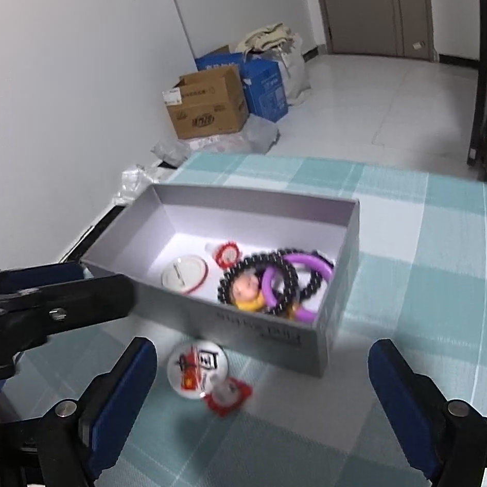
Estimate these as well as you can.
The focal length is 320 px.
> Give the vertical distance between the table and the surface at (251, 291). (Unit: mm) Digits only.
26
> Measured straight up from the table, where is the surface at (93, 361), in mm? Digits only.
0
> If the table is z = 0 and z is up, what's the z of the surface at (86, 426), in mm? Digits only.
124
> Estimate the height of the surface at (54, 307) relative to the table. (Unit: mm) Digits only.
123
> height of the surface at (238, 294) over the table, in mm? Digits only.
27
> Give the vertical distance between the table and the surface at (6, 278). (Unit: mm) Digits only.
109
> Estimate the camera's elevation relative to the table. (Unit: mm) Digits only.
187
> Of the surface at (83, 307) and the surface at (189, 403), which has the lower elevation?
surface at (189, 403)
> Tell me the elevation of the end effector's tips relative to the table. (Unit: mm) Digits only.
69
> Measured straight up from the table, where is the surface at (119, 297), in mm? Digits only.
102
